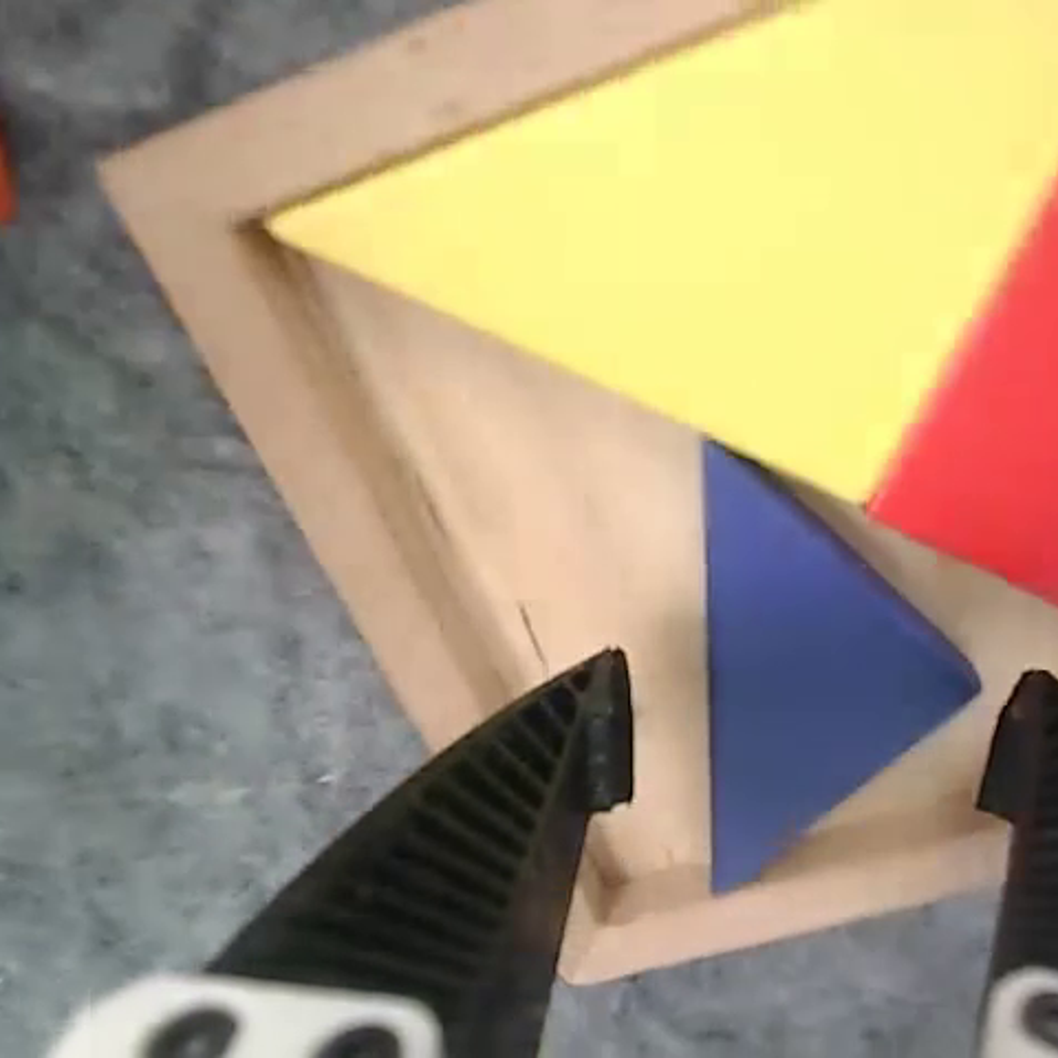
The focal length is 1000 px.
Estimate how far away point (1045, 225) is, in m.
0.11
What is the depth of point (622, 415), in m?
0.13
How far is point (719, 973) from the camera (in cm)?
17.0
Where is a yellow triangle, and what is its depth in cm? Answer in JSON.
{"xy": [757, 232], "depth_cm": 10.8}
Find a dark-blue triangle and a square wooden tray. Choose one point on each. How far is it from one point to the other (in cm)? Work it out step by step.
Dark-blue triangle: pixel (834, 677), depth ≈ 13.4 cm
Square wooden tray: pixel (497, 512), depth ≈ 13.1 cm
Offset across the image ≈ 5.0 cm
Depth offset = 13.4 - 13.1 = 0.3 cm
Distance = √(offset across the image² + depth offset²) = √(5.0² + 0.3²) = 5.0 cm
